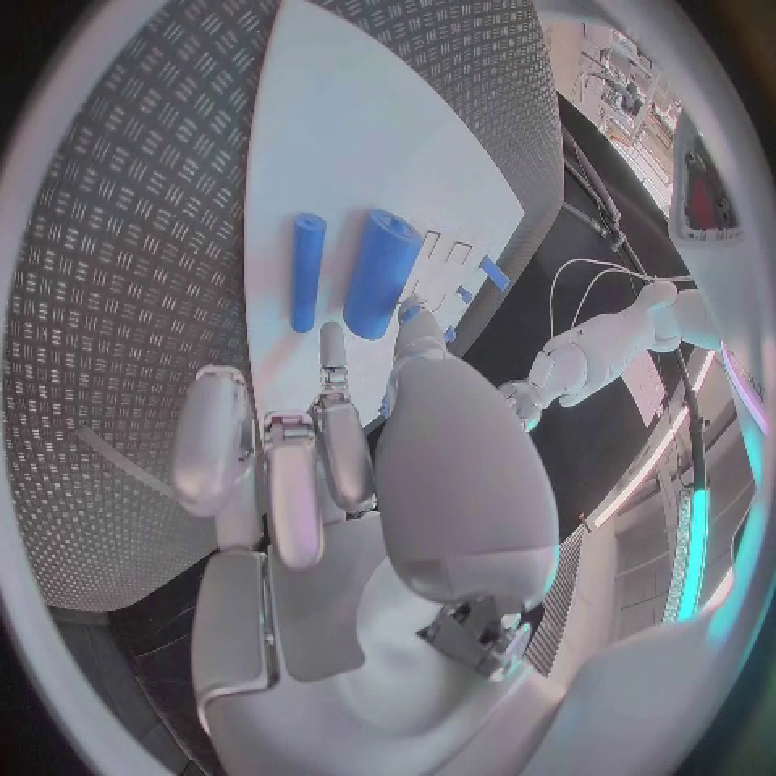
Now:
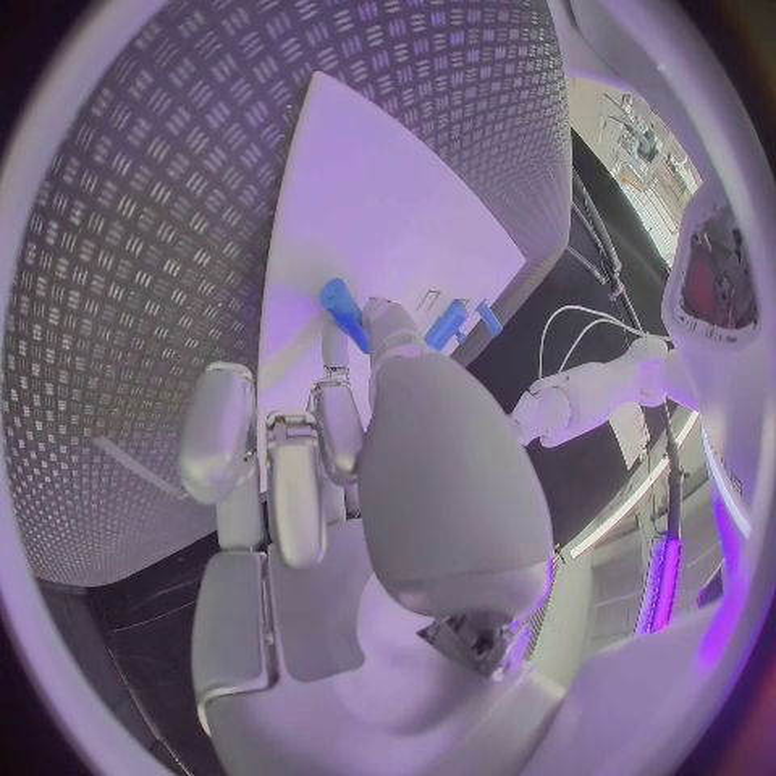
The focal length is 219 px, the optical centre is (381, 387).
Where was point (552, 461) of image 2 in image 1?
[572, 422]
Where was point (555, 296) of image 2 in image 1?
[558, 253]
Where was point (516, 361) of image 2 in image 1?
[526, 323]
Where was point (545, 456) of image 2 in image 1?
[565, 417]
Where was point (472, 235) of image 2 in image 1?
[473, 177]
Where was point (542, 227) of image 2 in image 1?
[539, 173]
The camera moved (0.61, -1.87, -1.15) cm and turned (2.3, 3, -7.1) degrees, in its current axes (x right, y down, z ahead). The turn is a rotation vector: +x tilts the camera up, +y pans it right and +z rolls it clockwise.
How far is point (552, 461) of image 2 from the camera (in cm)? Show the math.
Match in image 1: (572, 422)
Lens distortion: too large to triangulate
Estimated depth ≈ 88.0 cm
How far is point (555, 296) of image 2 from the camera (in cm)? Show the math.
Match in image 1: (558, 253)
Lens distortion: too large to triangulate
Estimated depth ≈ 62.6 cm
